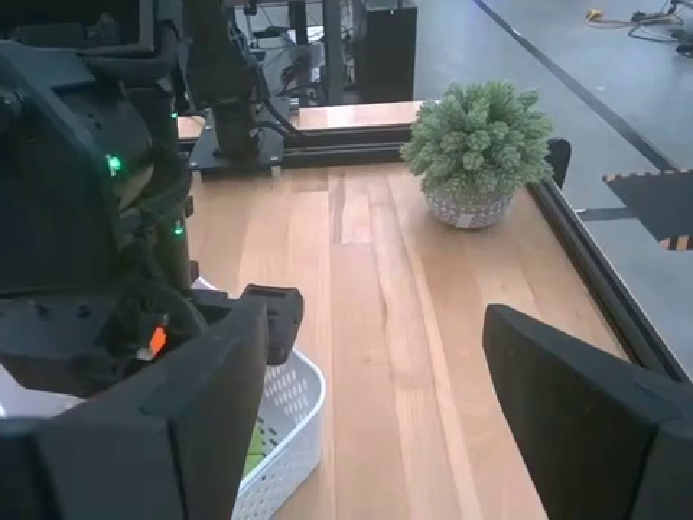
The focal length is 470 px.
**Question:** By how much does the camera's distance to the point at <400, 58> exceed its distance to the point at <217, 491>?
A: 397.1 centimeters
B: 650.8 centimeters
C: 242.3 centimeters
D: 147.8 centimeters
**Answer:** C

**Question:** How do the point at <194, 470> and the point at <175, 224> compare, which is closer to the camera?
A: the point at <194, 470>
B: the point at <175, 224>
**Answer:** A

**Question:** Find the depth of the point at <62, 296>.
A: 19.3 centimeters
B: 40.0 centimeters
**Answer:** A

